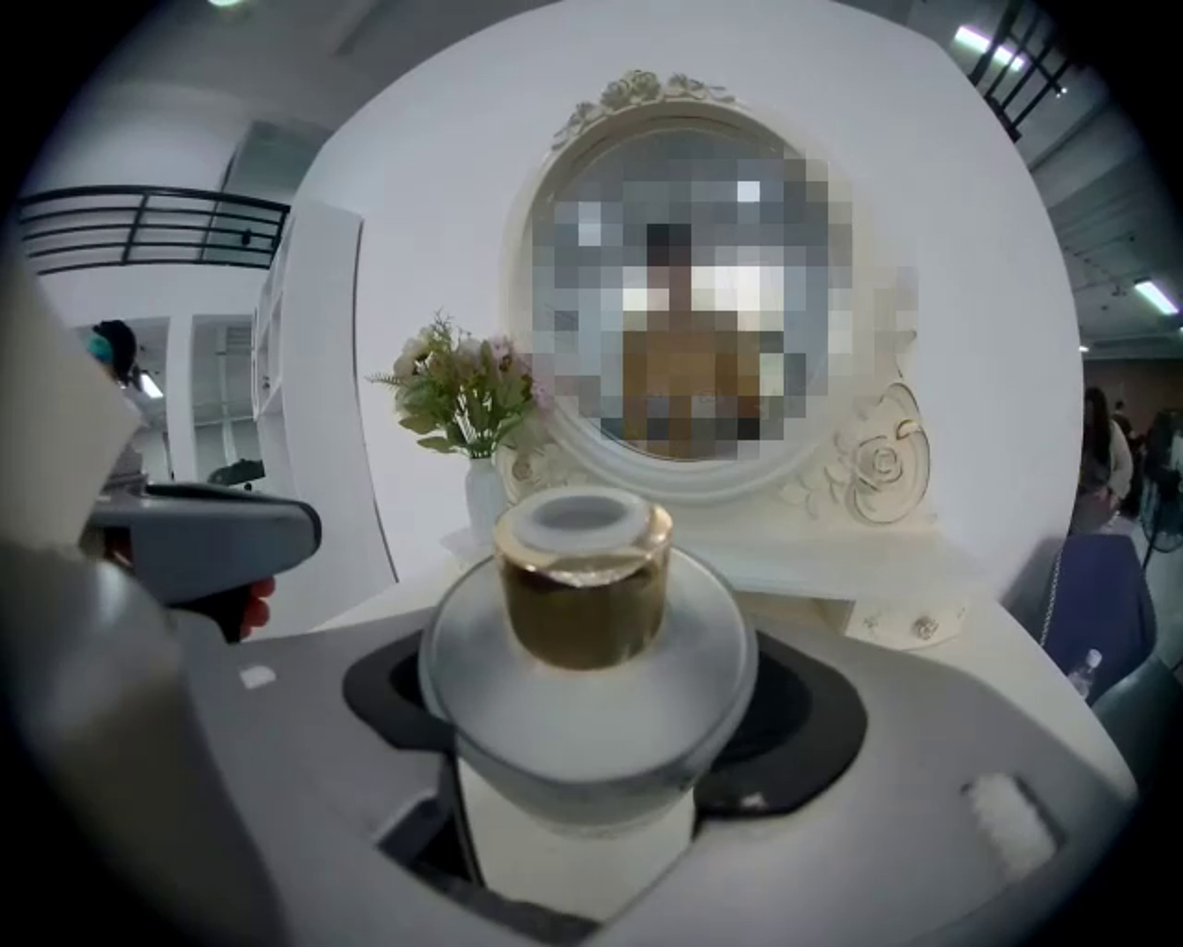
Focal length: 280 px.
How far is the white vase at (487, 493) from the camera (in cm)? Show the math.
True size ~ 11.9 cm
Edge pixels: (487, 459), (487, 541)
Size in pixels = 541 - 459 = 82 px
Distance from the camera = focal length * true size / size in pixels = 280 * 11.9 / 82 = 40.6 cm
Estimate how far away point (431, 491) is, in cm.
65.1
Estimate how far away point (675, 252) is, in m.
0.322
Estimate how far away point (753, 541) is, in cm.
34.0
